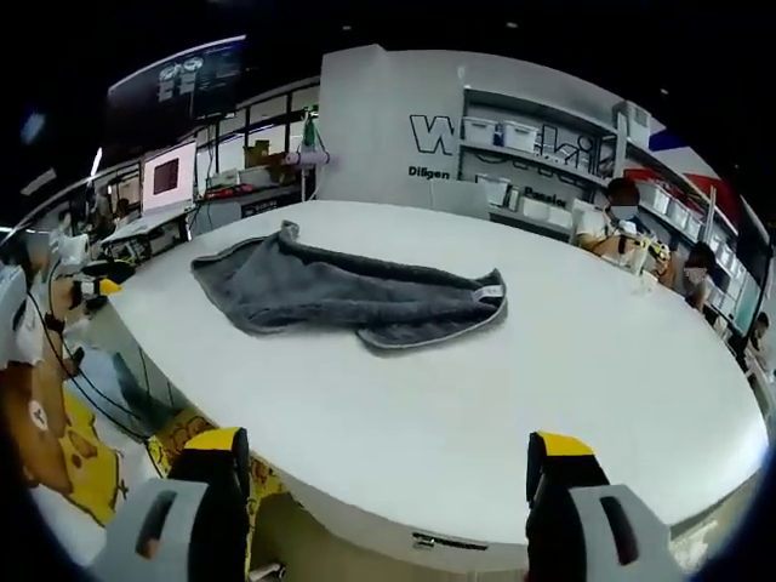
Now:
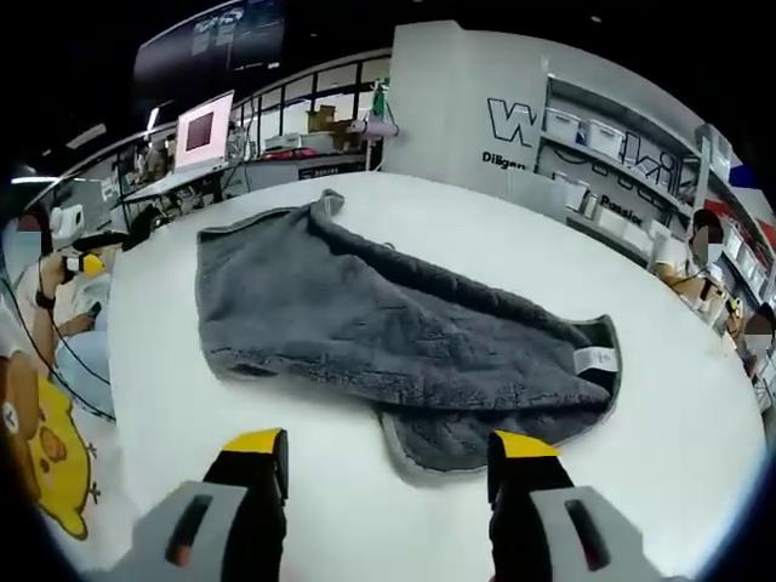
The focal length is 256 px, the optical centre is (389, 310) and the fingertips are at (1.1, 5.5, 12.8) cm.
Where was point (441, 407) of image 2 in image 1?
[387, 320]
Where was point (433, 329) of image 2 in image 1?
[378, 287]
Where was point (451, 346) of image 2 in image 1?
[389, 294]
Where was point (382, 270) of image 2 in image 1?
[341, 266]
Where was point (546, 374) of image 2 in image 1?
[449, 301]
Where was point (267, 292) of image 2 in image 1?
[272, 288]
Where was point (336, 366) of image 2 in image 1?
[329, 308]
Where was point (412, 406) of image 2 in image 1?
[373, 322]
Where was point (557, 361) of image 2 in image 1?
[458, 297]
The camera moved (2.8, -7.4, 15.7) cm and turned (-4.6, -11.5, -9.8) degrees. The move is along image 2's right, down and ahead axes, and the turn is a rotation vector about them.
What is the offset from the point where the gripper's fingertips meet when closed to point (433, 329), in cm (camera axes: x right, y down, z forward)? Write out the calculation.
Match in image 1: (378, 287)
Lens distortion: small
Without the rotation = (378, 287) rotated by (4.6, 11.5, 9.8) degrees = (436, 269)
Parallax in y = 269 - 329 = -60 px
Pixels from centre = 269 - 310 = -41 px
Depth = (focal length * move down - pixels from centre * move ahead) / parallax = (256 * (-7.4) - (-41) * 15.7) / (-60) = (-1894.4 - (-643.7)) / (-60) = -1250.7 / (-60) = 20.8 cm
Right of the camera = (x - centre x) * depth / focal length = (433 - 389) * 20.8 / 256 = 3.6 cm
Down from the camera = (y - centre y) * depth / focal length = (329 - 310) * 20.8 / 256 = 1.5 cm
Offset = (right, down, depth) - fingertips = (3.6, 1.5, 20.8) - (1.1, 5.5, 12.8) = (2.5, -4.0, 8.0) cm
Between the fingers? no
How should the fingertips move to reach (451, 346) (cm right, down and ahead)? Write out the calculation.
Match in image 1: (389, 294)
Lens distortion: small
Without the rotation = (389, 294) rotated by (4.6, 11.5, 9.8) degrees = (446, 277)
Parallax in y = 277 - 346 = -69 px
Pixels from centre = 277 - 310 = -33 px
Depth = (focal length * move down - pixels from centre * move ahead) / parallax = (256 * (-7.4) - (-33) * 15.7) / (-69) = (-1894.4 - (-518.1)) / (-69) = -1376.3 / (-69) = 19.9 cm
Right of the camera ≈ 5.0 cm
Down from the camera ≈ 2.9 cm
Offset = (right, down, depth) - fingertips = (5.0, 2.9, 19.9) - (1.1, 5.5, 12.8) = (3.9, -2.6, 7.1) cm
Between the fingers? no
